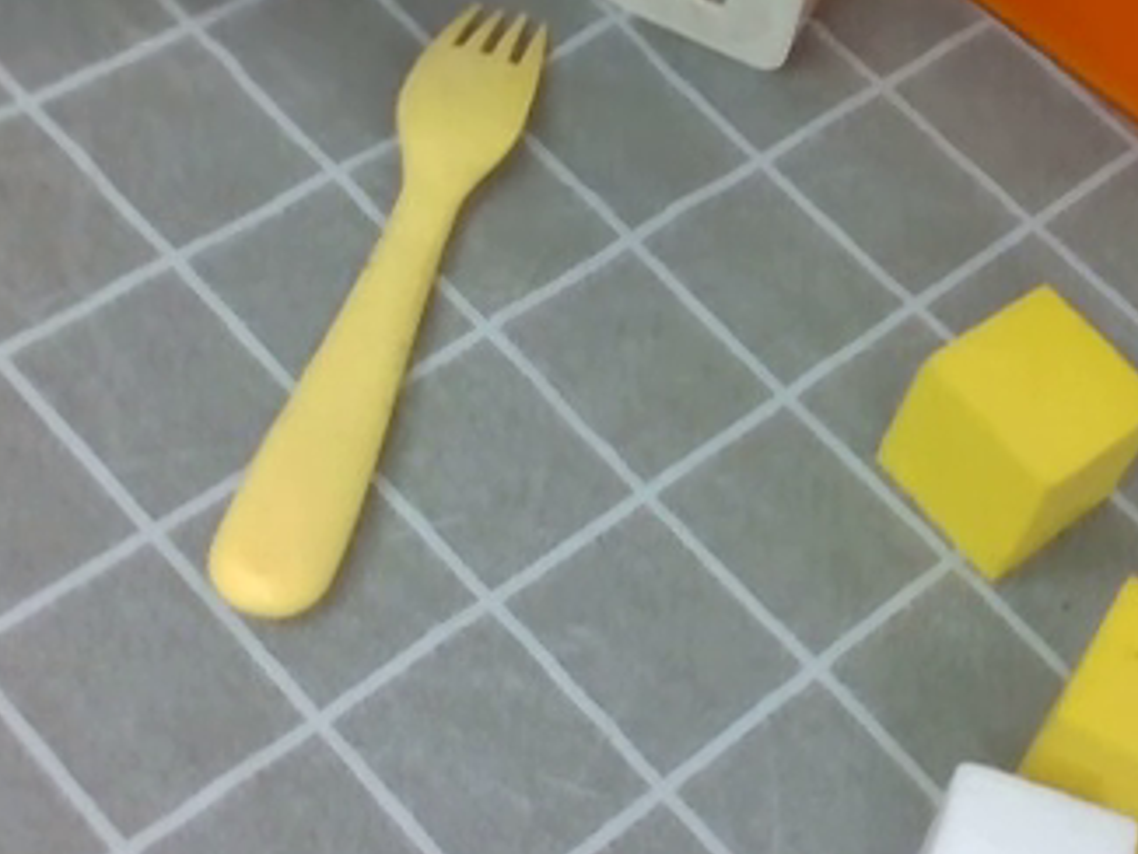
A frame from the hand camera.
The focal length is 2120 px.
hey, in this photo is the yellow handle at pixel <292, 523> on the left or right side of the fork at pixel <470, 92>?
Left.
The fork at pixel <470, 92> stays where it is. Does the yellow cube at pixel <1024, 418> need to be moved left or right to reach it?
Left.
Is the yellow handle at pixel <292, 523> too wide relative to a 8.6 millimeters gripper opening? Yes or no?
Yes.
Is the yellow cube at pixel <1024, 418> less wide than 100 millimeters? Yes or no?
Yes.
Hey, in this wrist-cam shot, is the fork at pixel <470, 92> down or up from the yellow cube at pixel <1024, 418>?
Up.
